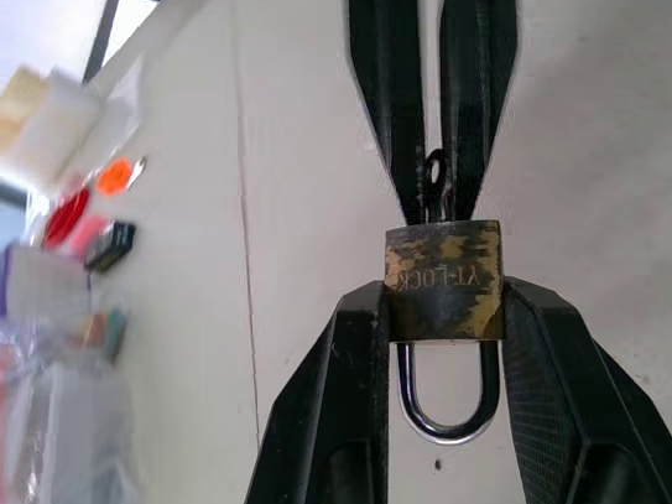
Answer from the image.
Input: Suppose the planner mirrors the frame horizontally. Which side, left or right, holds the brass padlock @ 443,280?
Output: left
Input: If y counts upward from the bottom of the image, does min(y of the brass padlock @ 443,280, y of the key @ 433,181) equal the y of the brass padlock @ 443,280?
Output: yes
